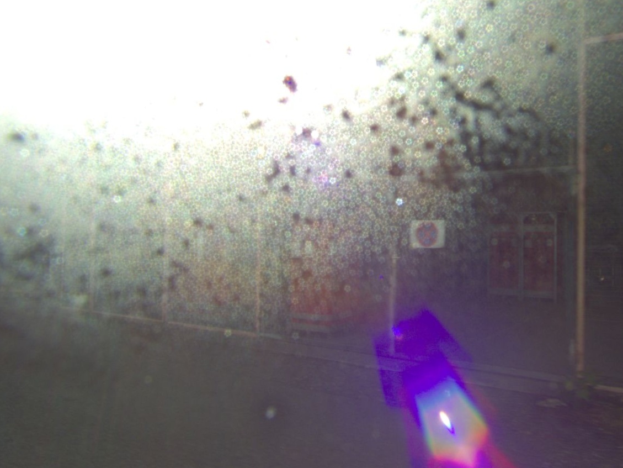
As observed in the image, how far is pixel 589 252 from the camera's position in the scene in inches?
191

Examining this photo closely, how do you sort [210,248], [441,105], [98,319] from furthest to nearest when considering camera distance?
1. [441,105]
2. [98,319]
3. [210,248]

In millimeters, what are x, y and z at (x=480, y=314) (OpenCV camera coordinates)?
(3060, 1391, 9625)

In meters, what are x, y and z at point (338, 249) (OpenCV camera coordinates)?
(0.39, 0.21, 7.48)

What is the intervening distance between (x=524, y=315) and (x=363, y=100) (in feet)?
23.8

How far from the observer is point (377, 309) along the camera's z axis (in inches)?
370

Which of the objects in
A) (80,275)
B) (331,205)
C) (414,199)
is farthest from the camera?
(80,275)

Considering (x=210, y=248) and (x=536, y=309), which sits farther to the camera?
(x=536, y=309)

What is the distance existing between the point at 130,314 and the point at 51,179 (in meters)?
19.3

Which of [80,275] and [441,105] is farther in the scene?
[441,105]

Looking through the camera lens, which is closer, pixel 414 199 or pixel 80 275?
pixel 414 199

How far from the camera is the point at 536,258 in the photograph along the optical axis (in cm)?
1139

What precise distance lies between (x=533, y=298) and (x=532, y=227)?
1.67 m

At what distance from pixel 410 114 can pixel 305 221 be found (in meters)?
8.85

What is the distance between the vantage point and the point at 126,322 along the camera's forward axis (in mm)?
8715

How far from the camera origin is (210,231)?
27.3 ft

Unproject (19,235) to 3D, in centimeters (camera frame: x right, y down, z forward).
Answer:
(-945, 3, 1834)

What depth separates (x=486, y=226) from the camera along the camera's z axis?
12939 millimetres

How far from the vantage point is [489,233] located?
1191 cm

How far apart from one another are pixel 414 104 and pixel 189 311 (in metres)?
8.78

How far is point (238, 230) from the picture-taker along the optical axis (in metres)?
8.35

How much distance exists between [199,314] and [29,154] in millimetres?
20420

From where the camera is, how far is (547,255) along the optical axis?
11.3 m
